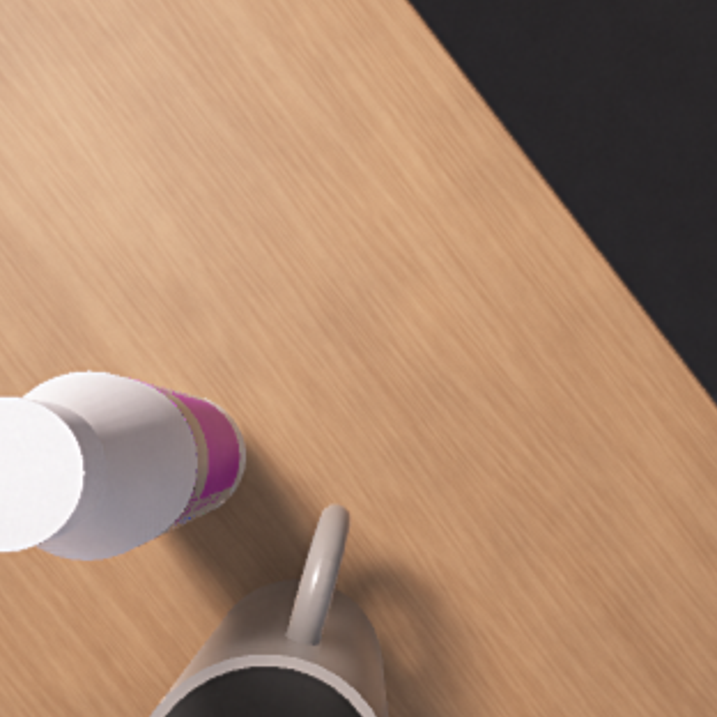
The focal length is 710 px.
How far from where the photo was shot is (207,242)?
291 mm

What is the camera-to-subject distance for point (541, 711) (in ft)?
0.884

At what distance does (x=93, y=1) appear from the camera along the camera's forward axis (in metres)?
0.303

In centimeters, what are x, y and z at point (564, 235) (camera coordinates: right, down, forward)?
(8.5, -5.0, 29.2)

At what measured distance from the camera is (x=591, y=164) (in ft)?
2.984

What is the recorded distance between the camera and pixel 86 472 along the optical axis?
14.2 cm

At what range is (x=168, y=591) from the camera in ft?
0.903

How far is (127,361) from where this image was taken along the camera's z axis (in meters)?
0.286

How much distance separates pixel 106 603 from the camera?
0.275m

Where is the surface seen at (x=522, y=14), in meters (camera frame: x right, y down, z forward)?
(0.192, -0.394, 0.844)

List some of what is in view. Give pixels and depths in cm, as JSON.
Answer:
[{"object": "bottle", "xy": [65, 467], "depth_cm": 14.0}]
